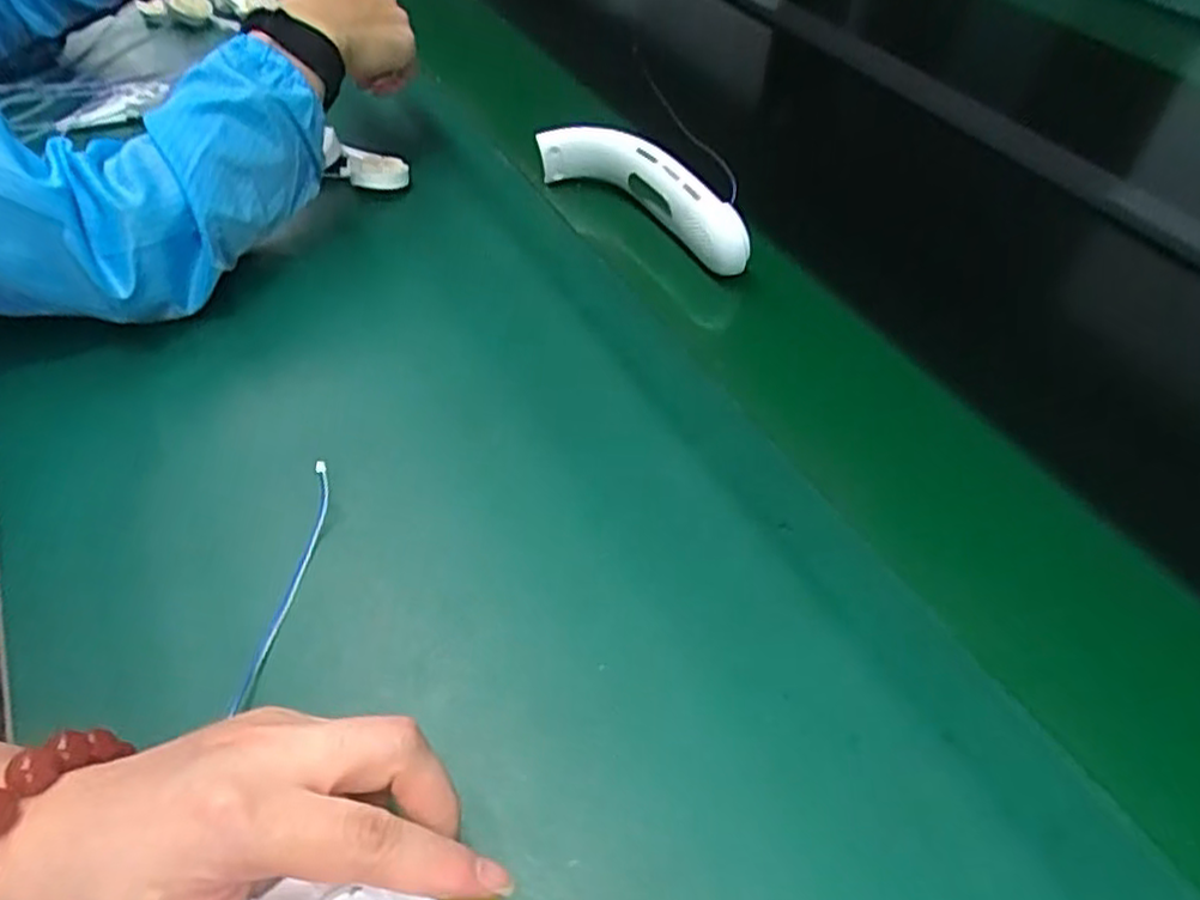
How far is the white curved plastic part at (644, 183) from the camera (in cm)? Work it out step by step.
Edge pixels: (536, 136), (751, 252)
Physical size ≈ 18.8 cm
Size in the image = √((751 − 536)² + (252 − 136)²) = 244 px
Focal length ≈ 780 px
Depth = focal length × physical size ÷ size in the image = 780 × 18.8 ÷ 244 = 60.1 cm
